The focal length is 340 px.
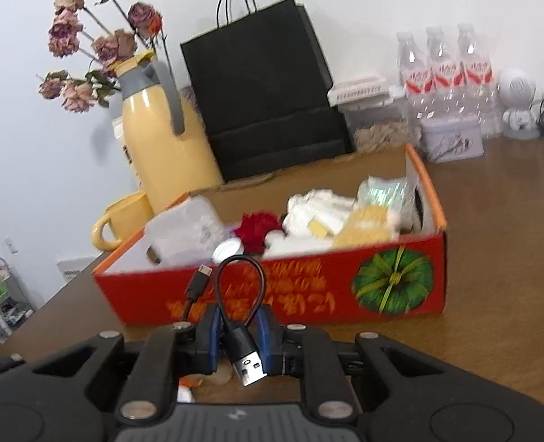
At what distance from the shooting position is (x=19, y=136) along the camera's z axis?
0.972 meters

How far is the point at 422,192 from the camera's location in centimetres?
29.0

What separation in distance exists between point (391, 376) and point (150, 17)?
0.625 m

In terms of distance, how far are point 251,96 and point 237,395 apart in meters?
0.516

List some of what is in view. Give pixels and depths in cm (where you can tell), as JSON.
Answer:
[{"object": "box", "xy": [283, 290], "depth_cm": 24.9}, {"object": "short black USB cable", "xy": [238, 312]}, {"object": "small tin", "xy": [452, 137], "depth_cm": 48.5}]

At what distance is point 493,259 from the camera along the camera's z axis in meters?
0.259

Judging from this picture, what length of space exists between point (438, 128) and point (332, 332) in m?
0.409

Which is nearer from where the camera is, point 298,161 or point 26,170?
point 298,161

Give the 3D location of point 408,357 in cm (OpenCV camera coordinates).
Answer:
(3.6, 3.5, 7.7)

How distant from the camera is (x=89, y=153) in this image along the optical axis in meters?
0.903

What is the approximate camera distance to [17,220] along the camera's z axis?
1196mm

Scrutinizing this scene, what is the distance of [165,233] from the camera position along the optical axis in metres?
0.363

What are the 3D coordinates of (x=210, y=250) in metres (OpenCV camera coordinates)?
(-0.064, 0.030, 0.343)

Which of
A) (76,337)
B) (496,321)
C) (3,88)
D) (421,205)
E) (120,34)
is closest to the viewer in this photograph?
(496,321)

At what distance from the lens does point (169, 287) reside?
281 millimetres

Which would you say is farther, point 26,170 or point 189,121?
point 26,170

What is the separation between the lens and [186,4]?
63.0 cm

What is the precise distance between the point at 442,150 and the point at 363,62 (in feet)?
0.794
